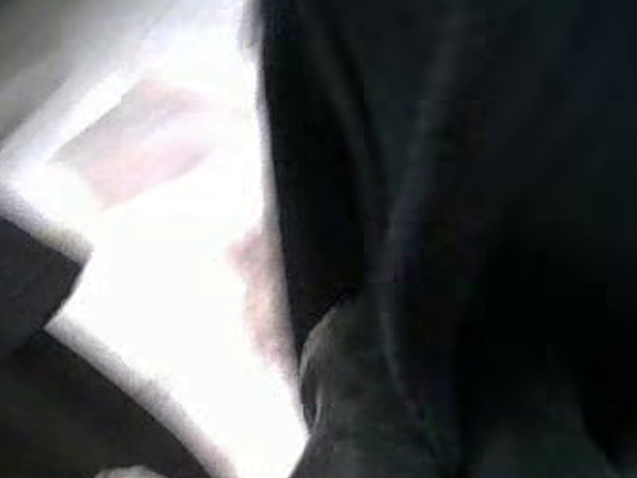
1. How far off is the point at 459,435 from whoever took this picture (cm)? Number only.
6.4
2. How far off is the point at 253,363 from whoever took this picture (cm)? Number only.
97.3
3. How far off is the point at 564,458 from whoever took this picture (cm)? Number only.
5.9
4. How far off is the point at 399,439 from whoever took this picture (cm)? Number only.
6.2
